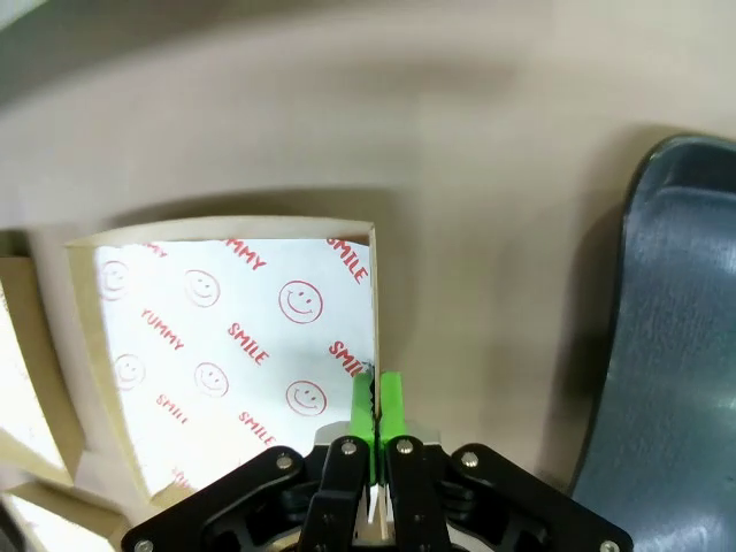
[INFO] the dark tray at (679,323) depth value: 6 in
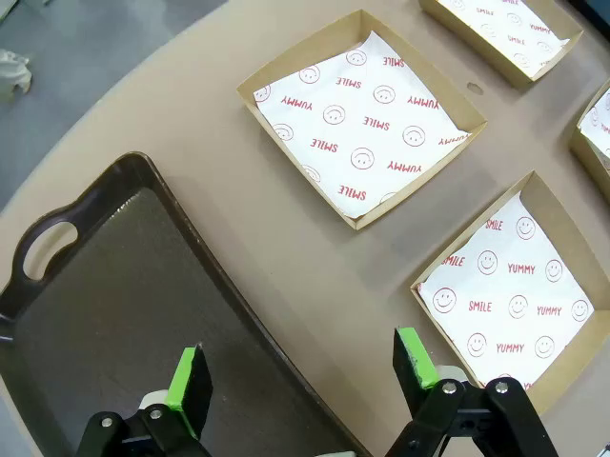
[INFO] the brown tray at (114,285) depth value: 10 in
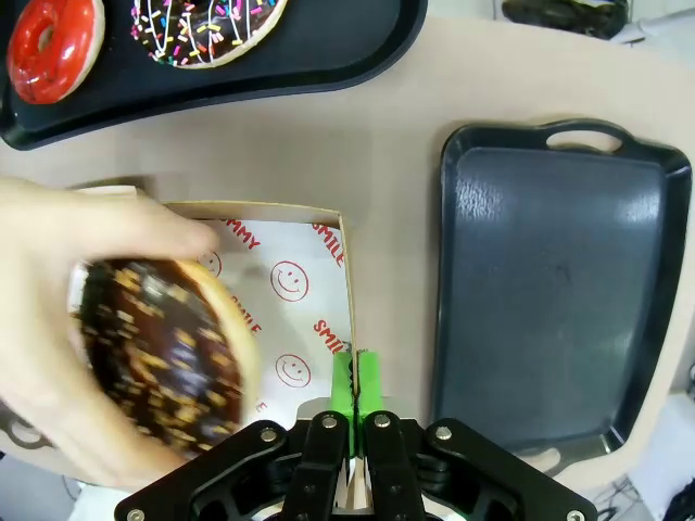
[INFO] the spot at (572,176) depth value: 13 in
